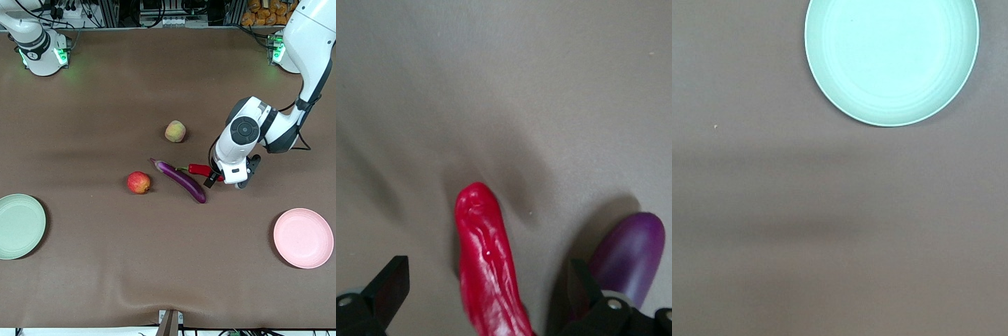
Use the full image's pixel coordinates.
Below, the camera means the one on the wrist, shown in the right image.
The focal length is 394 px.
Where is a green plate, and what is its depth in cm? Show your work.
Location: (891, 42)
Endpoints: (805, 46), (978, 46)
Span in the image = 978 − 805 = 173 px
Real span ≈ 22.5 cm
Distance = focal length × real span / span in the image = 394 × 22.5 / 173 = 51.2 cm
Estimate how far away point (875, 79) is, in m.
0.537
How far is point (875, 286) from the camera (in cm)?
62.7
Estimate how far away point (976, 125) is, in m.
0.555
